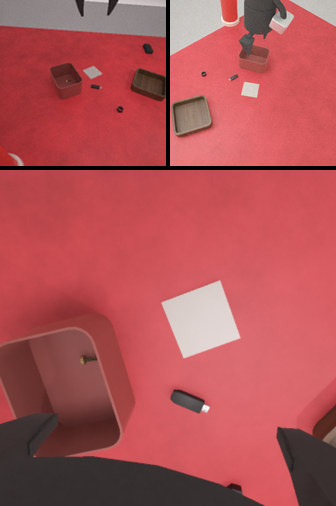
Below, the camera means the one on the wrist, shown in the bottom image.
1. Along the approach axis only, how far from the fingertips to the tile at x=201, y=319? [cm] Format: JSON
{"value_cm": 22.2}
